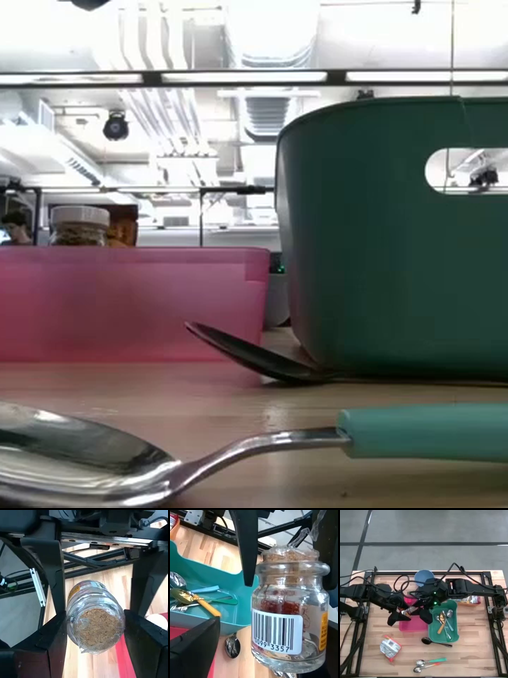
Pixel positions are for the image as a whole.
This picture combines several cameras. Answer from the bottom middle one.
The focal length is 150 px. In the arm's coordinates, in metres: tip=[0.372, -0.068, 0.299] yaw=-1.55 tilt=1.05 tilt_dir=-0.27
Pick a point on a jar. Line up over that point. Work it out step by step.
Jar: at (291, 611)
Spot straight below the gripper: (266, 621)
Error right in the image ≈ -0.013 m (measured parallel to the ground, though from here the point appears right of the landing spot)
Error up in the image ≈ -0.017 m (measured parallel to the ground, though from here the point appears above the landing spot)
Image right, in the arm's axes = (cos(yaw), sin(yaw)) = (cos(-1.55), sin(-1.55)) = (0.021, -1.000)
Image up, in the arm's axes = (-sin(yaw), cos(yaw)) = (1.000, 0.021)
Move = error right × image right + error up × image up = -0.013 × (0.021, -1.000) + (-0.017) × (1.000, 0.021) = (-0.017, 0.013) m
New position = tip + move = (0.372, -0.068) + (-0.017, 0.013) = (0.355, -0.055) m
Length of the move = √((-0.017)² + 0.013²) = 0.021 m
Lined up before the move (within 0.02 m)? 0.021 ≥ 0.02, so no
